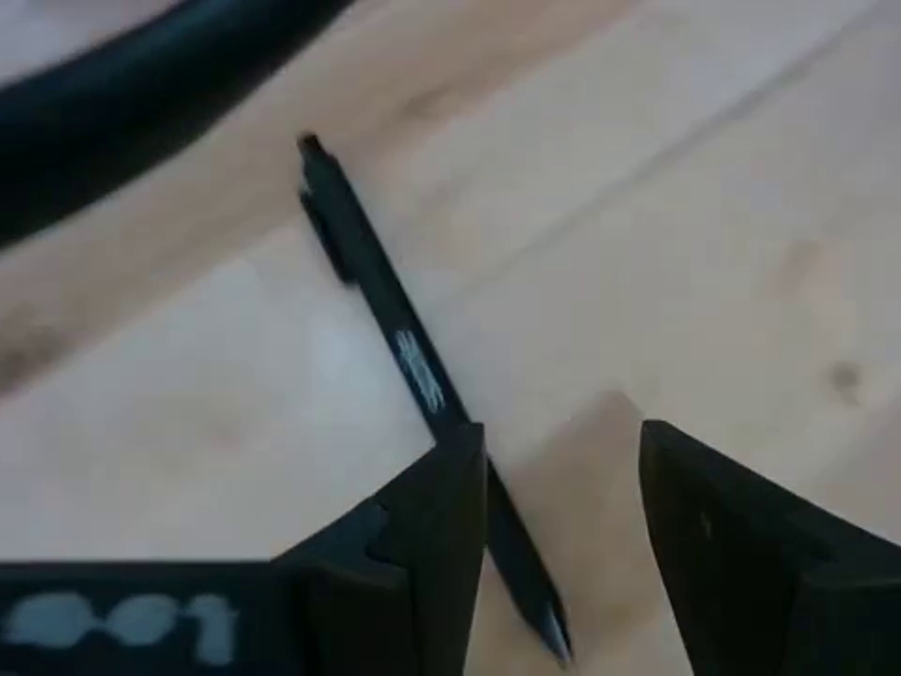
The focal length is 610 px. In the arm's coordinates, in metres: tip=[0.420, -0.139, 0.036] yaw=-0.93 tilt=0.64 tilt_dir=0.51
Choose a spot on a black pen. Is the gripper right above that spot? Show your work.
Black pen: pixel (402, 348)
Going straight down, the gripper lands at: (540, 469)
Gap right in the image ≈ -0.034 m
Gap up in the image ≈ 0.028 m
Image right, in the arm's axes = (cos(yaw), sin(yaw)) = (cos(-0.93), sin(-0.93)) = (0.598, -0.802)
Image up, in the arm's axes = (-sin(yaw), cos(yaw)) = (0.802, 0.598)
Move = gap right * image right + gap up * image up = -0.034 * (0.598, -0.802) + 0.028 * (0.802, 0.598) = (0.002, 0.044) m
Target = tip + move = (0.420, -0.139) + (0.002, 0.044) = (0.422, -0.095) m
Length of the move = sqrt(0.002^2 + 0.044^2) = 0.044 m
Lined up (within 0.02 m)? 0.044 >= 0.02, so no
